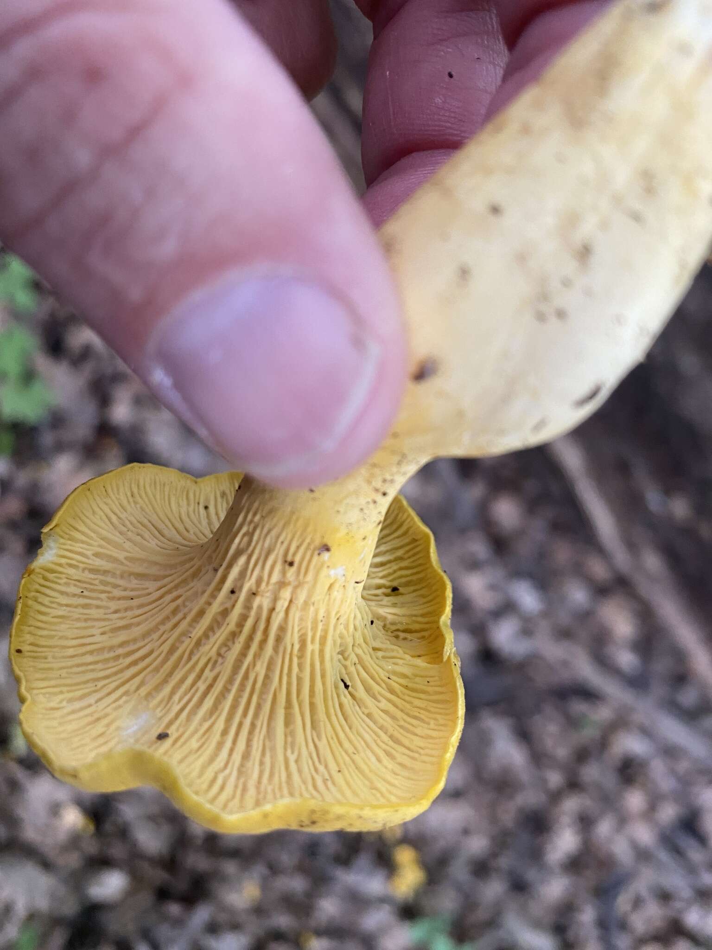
Operator: How much does the mushroom cap at pixel (234, 662) measure along its longest side?
Robot: 0.043 metres.
Operator: Say the depth of the mushroom cap at pixel (234, 662).
Robot: 0.089 metres.
Operator: So how far away from us is the mushroom stem at pixel (311, 523) in this picture?
Robot: 0.084 metres.
